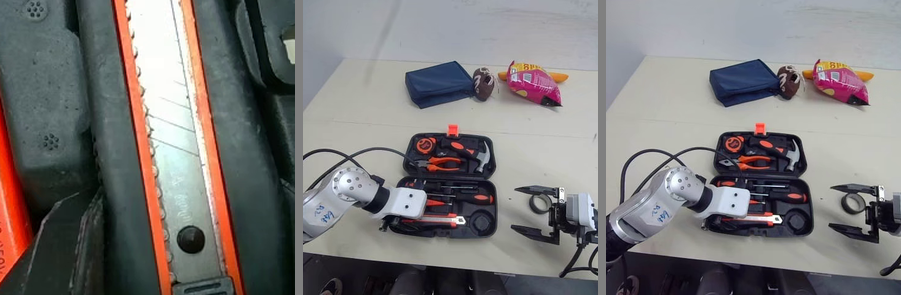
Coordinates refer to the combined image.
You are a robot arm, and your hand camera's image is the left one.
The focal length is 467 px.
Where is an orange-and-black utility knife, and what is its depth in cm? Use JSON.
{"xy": [177, 181], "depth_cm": 9.2}
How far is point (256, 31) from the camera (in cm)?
9.5
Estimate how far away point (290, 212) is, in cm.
8.8
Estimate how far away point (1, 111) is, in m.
0.101
